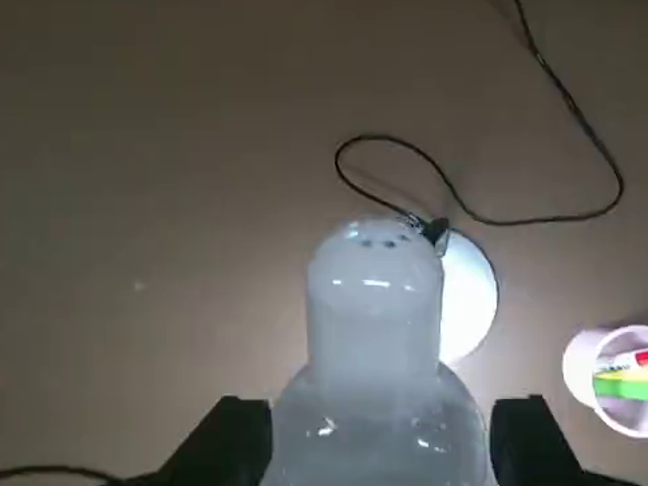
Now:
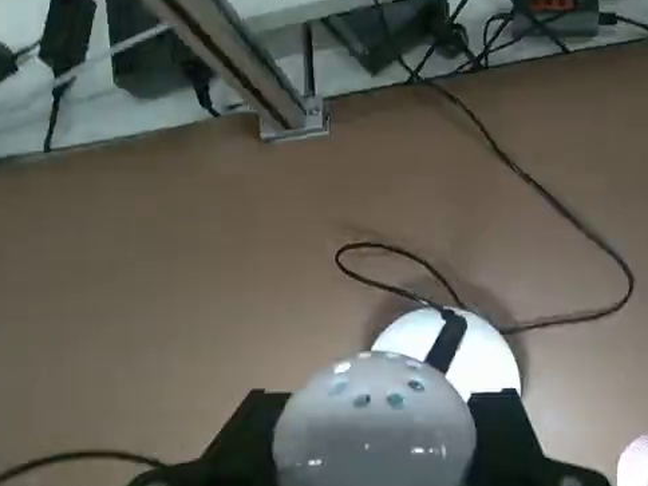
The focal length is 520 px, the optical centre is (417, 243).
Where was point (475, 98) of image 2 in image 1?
out of view
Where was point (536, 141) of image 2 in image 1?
[566, 37]
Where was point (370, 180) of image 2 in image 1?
[394, 34]
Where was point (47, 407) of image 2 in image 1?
[8, 186]
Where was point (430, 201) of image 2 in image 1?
[450, 70]
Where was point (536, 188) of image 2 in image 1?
[555, 82]
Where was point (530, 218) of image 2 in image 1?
[543, 110]
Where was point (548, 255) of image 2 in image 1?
[551, 147]
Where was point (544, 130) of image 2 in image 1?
[576, 28]
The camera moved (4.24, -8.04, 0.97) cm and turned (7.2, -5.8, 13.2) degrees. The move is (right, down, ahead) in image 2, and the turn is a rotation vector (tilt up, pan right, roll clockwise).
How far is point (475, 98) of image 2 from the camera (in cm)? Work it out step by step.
Match in image 1: out of view, so can't triangulate
Estimated depth ~ 58.1 cm
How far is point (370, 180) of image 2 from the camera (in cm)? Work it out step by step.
Match in image 1: (394, 34)
Lens distortion: small
Corrected for the turn = (394, 34) rotated by (-7.2, 5.8, -13.2) degrees = (408, 111)
Shift in y = 111 - 180 = -69 px
Pixels from centre = 111 - 243 = -132 px
Depth = (focal length * move down - pixels from centre * move ahead) / shift = (520 * (-8.04) - (-132) * 0.97) / (-69) = (-4180.8 - (-128.04)) / (-69) = -4052.76 / (-69) = 58.7 cm
